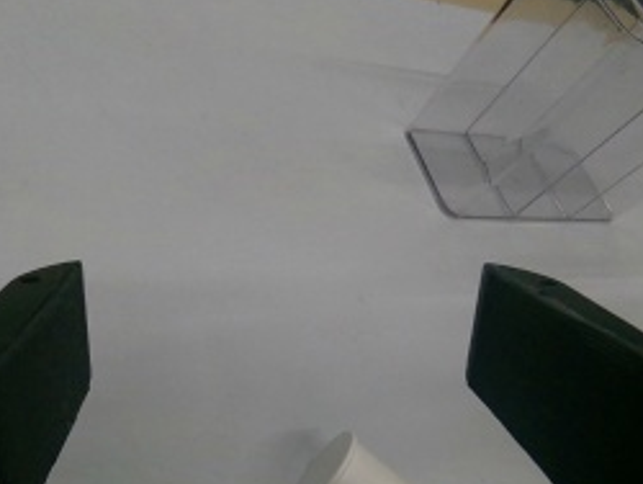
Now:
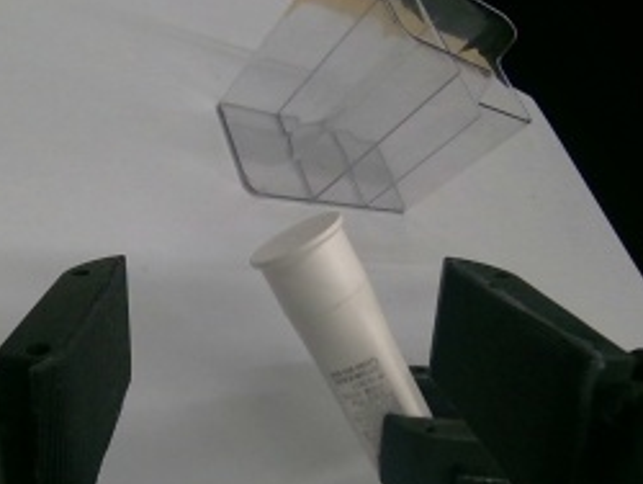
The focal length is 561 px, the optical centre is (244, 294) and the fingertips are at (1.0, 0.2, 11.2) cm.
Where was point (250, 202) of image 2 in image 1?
[448, 224]
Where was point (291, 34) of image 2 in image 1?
[487, 53]
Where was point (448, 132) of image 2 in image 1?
out of view
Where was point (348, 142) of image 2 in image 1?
[552, 156]
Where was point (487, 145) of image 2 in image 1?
out of view
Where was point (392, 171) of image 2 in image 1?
[596, 181]
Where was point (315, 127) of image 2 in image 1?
[515, 144]
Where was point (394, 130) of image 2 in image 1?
[612, 136]
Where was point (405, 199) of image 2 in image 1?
[612, 208]
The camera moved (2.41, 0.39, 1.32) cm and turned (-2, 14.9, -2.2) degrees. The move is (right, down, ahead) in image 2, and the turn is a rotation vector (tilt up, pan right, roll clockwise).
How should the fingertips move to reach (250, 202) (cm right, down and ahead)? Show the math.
Match in image 1: (448, 224)
Lens distortion: small
Corrected for the turn = (448, 224) rotated by (2, -14.9, 2.2) degrees = (297, 213)
Parallax in x = 297 - 250 = 47 px
Pixels from centre = 297 - 244 = 53 px
Depth = (focal length * move right - pixels from centre * move ahead) / parallax = (561 * 2.41 - 53 * 1.32) / 47 = (1352.01 - 69.96) / 47 = 1282.05 / 47 = 27.3 cm
Right of the camera = (x - centre x) * depth / focal length = (250 - 244) * 27.3 / 561 = 0.3 cm
Down from the camera = (y - centre y) * depth / focal length = (202 - 294) * 27.3 / 561 = -4.5 cm
Offset = (right, down, depth) - fingertips = (0.3, -4.5, 27.3) - (1.0, 0.2, 11.2) = (-0.7, -4.7, 16.1) cm
Between the fingers? no
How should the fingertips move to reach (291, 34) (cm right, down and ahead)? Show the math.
Match in image 1: (487, 53)
Lens distortion: small
Corrected for the turn = (487, 53) rotated by (2, -14.9, 2.2) degrees = (339, 55)
Parallax in x = 339 - 291 = 48 px
Pixels from centre = 339 - 244 = 95 px
Depth = (focal length * move right - pixels from centre * move ahead) / parallax = (561 * 2.41 - 95 * 1.32) / 48 = (1352.01 - 125.4) / 48 = 1226.61 / 48 = 25.6 cm
Right of the camera = (x - centre x) * depth / focal length = (291 - 244) * 25.6 / 561 = 2.1 cm
Down from the camera = (y - centre y) * depth / focal length = (34 - 294) * 25.6 / 561 = -11.9 cm
Offset = (right, down, depth) - fingertips = (2.1, -11.9, 25.6) - (1.0, 0.2, 11.2) = (1.1, -12.1, 14.4) cm
Between the fingers? no
